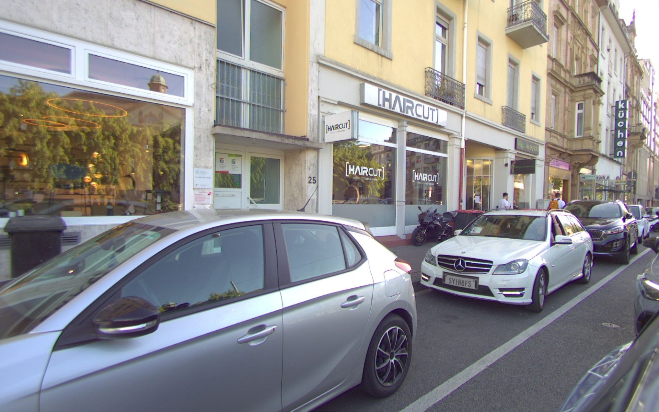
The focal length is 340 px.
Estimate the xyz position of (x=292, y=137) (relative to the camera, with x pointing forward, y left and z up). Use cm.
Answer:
(715, 69, 129)

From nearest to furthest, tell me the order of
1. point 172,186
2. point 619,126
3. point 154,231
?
point 154,231 → point 172,186 → point 619,126

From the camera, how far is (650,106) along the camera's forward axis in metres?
45.2

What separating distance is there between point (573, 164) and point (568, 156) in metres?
1.08

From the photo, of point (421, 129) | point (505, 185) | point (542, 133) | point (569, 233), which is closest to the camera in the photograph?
point (569, 233)

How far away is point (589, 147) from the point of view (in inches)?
806

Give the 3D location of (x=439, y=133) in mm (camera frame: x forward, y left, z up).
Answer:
(11645, -3921, 2247)

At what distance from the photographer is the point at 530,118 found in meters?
16.5

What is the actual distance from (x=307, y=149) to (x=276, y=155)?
36.1 inches

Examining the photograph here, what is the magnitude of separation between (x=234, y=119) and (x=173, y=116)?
124cm

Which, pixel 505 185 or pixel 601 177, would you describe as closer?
pixel 505 185

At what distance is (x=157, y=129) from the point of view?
315 inches

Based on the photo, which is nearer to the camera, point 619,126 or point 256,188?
point 256,188

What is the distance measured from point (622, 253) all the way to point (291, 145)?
8759 millimetres

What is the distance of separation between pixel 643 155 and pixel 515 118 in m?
39.2

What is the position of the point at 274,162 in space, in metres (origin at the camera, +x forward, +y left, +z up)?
(8.73, 1.30, 0.98)

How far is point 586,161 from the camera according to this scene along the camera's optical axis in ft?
73.1

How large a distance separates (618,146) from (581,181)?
11.0 m

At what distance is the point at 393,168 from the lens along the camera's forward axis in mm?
10288

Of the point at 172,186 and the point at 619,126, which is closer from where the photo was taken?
the point at 172,186

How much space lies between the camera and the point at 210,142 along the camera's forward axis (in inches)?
280

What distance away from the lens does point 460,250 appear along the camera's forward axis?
5196 millimetres

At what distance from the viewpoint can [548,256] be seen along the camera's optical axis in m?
5.10
